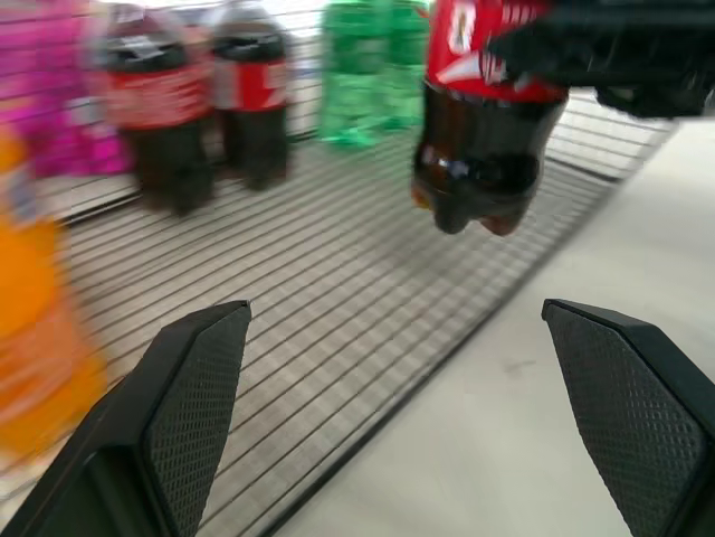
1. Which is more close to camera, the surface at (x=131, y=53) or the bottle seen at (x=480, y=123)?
The bottle seen at (x=480, y=123) is closer.
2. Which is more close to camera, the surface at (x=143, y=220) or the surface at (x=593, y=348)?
The surface at (x=593, y=348) is closer.
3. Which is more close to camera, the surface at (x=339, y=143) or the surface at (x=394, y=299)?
The surface at (x=394, y=299) is closer.
